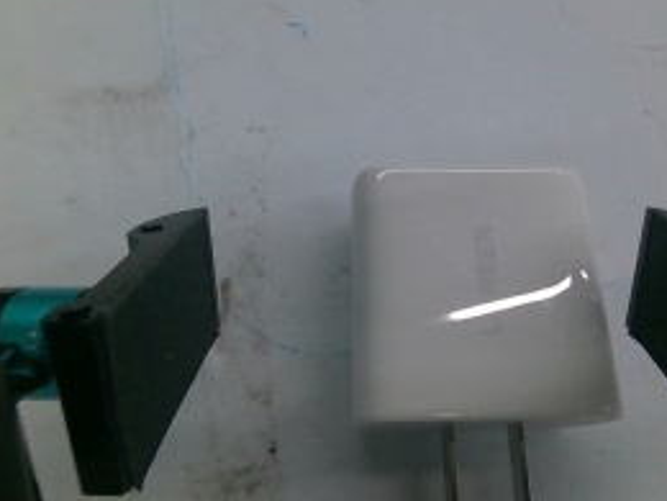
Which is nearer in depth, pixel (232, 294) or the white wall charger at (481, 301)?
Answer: the white wall charger at (481, 301)
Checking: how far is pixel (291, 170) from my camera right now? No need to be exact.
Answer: approximately 0.14 m
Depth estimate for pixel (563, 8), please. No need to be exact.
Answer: approximately 0.16 m
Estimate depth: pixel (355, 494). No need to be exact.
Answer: approximately 0.11 m
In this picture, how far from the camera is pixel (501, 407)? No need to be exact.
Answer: approximately 0.09 m
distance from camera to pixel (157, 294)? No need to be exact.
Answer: approximately 0.08 m
